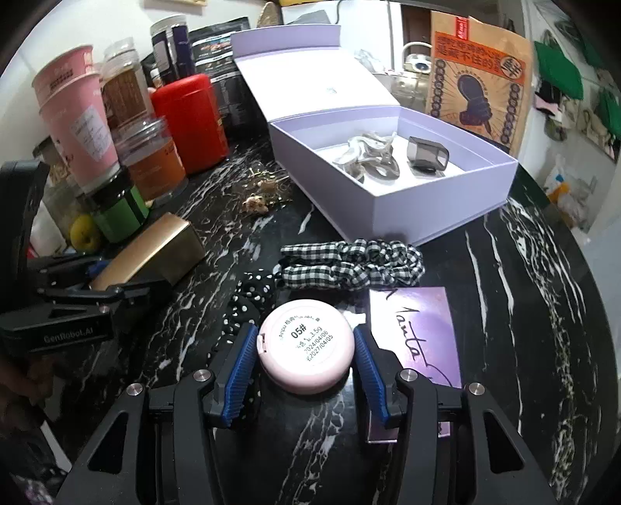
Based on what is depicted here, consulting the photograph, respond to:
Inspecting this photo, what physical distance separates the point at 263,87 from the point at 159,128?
163mm

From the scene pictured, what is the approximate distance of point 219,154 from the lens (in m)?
0.326

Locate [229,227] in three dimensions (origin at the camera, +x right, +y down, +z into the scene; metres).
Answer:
(-0.073, -0.036, 0.218)

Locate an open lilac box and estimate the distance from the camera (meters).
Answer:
[392, 175], 0.236 meters

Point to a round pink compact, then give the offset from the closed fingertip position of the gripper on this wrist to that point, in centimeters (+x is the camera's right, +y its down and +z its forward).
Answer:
(307, 346), offset (0.0, 0.1, -2.1)

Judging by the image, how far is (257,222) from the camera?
218mm

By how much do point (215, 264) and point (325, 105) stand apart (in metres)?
0.260

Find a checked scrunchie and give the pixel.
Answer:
(353, 264)

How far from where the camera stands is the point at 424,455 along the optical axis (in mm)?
41

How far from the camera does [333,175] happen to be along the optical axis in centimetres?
16.2

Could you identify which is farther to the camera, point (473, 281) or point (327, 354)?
point (473, 281)

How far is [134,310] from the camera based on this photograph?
145 millimetres

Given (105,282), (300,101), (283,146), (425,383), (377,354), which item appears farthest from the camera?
(300,101)

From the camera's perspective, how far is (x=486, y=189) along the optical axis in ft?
0.551

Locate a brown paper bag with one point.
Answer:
(477, 78)

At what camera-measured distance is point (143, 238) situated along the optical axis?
16.5 cm

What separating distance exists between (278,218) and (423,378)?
0.600 feet

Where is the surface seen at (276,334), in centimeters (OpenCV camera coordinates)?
(-1.4, 3.3, 11.2)

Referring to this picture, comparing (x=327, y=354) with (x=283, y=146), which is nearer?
(x=327, y=354)

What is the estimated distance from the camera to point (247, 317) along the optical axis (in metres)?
0.125

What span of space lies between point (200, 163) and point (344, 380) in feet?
1.117

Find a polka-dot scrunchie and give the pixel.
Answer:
[248,299]

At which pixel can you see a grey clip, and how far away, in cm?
[427,154], 22.6 cm
